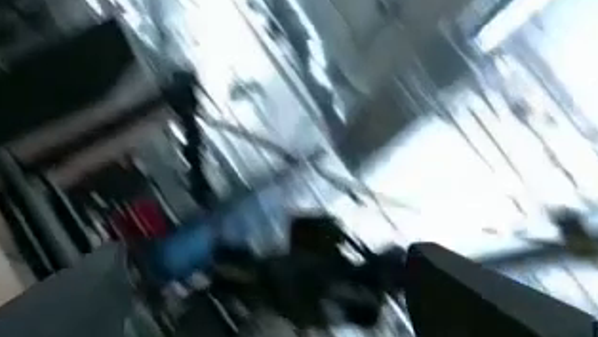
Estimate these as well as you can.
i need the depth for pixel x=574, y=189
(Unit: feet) 10.4 feet.
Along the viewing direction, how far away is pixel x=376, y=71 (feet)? 12.3 feet.
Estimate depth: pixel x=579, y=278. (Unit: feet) 11.2 feet.
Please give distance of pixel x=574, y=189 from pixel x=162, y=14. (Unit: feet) 10.5 feet.
